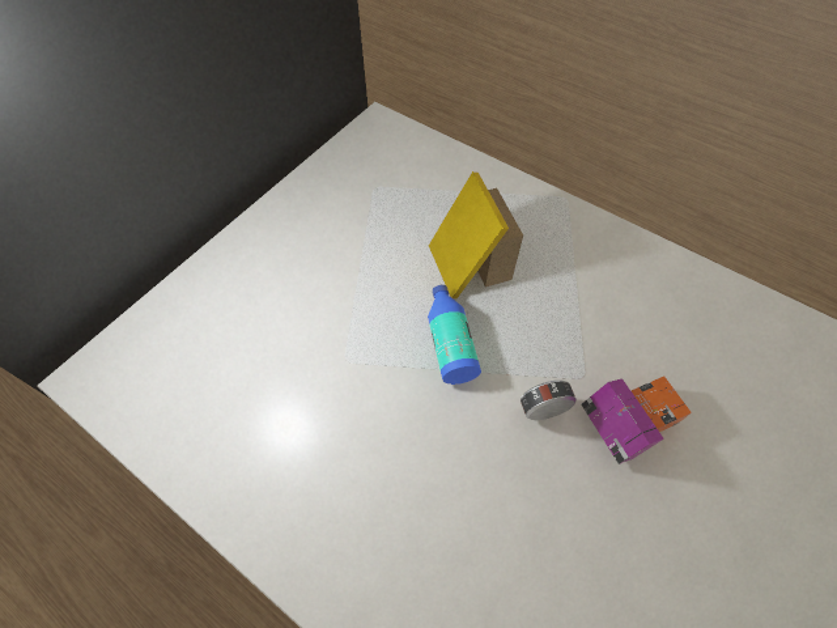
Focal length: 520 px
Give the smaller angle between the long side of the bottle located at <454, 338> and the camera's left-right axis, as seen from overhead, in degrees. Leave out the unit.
79
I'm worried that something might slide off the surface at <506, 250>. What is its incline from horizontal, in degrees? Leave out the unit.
90
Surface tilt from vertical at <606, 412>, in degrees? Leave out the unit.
26
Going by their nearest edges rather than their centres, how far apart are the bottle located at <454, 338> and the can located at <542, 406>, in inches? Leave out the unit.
3.1
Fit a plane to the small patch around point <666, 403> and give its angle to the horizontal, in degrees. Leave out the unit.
0
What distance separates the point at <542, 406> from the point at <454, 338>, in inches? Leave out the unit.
7.1
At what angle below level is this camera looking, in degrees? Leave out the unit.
58
